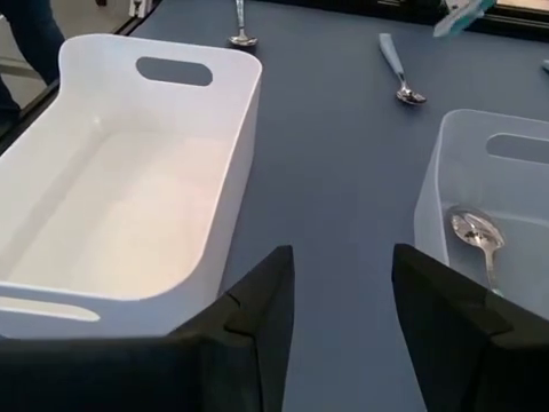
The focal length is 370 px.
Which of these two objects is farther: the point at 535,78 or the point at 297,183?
the point at 535,78

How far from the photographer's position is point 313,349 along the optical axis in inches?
8.34

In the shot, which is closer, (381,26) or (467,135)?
(467,135)

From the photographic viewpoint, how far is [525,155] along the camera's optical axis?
24.7cm

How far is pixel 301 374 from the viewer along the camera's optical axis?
0.665ft

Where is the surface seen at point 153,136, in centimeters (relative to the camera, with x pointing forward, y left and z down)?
(32.5, 10.1, -5.9)

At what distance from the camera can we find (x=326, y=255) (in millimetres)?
255

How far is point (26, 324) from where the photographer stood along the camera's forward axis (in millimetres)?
180

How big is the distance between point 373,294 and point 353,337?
3.2 cm

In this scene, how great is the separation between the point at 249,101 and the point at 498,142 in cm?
17.0

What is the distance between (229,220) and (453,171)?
6.33 inches

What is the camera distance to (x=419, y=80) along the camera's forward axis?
0.411 metres

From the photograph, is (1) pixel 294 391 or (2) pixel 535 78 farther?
(2) pixel 535 78

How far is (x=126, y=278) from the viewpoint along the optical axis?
23.8cm

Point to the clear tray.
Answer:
(539, 206)

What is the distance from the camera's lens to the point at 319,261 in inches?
9.88

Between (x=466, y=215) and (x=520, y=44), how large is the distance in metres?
0.371

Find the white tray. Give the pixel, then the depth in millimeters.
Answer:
[7,223], 225 millimeters

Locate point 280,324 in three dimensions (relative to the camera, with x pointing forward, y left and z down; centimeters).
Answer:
(8.3, -0.2, 2.6)
